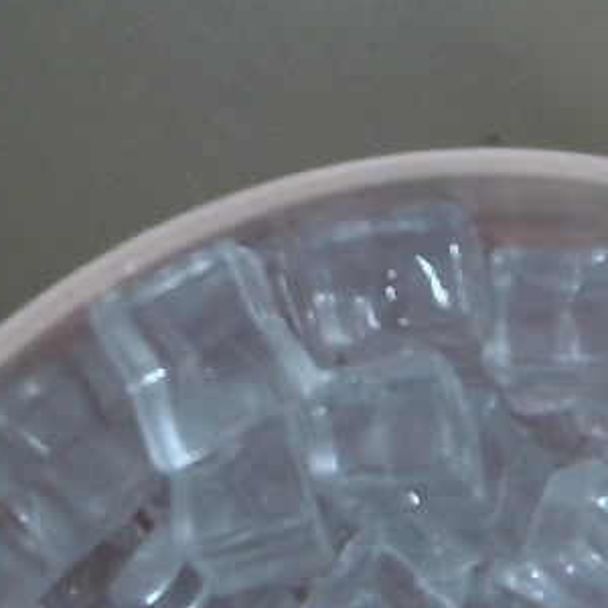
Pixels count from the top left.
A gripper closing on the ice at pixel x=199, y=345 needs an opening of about 30 mm.
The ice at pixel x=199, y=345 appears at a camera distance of 166 mm.
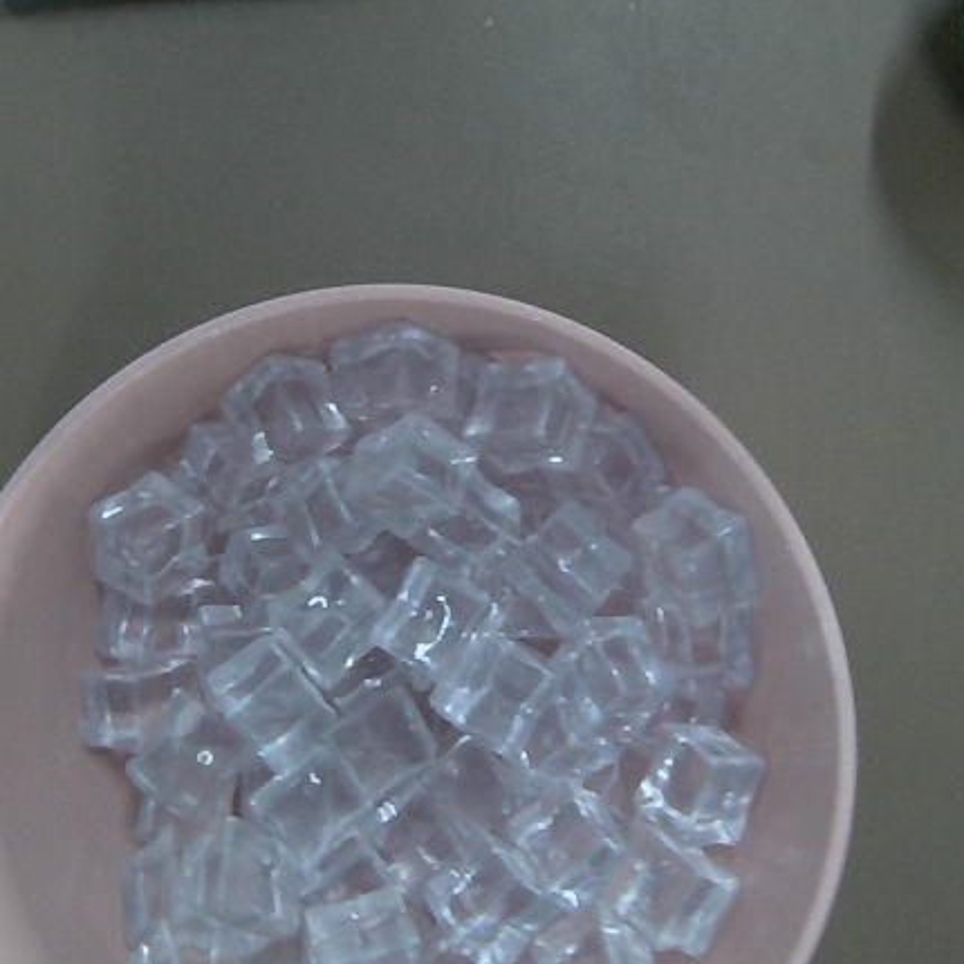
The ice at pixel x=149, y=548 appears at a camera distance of 265 mm.
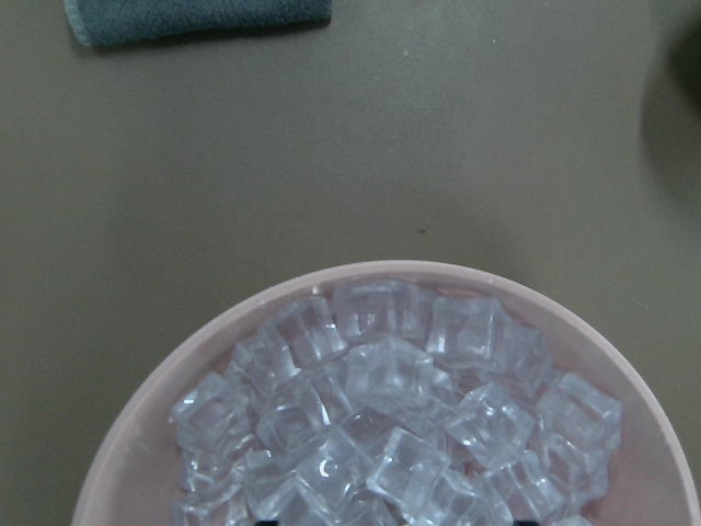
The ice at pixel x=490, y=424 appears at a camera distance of 173 mm.
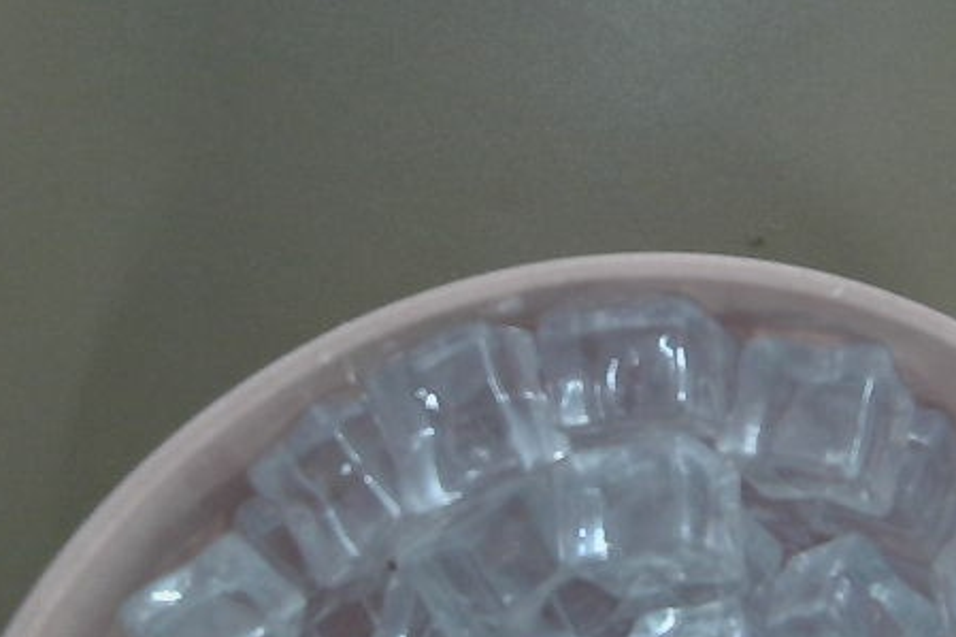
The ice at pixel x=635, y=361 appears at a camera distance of 168 mm.
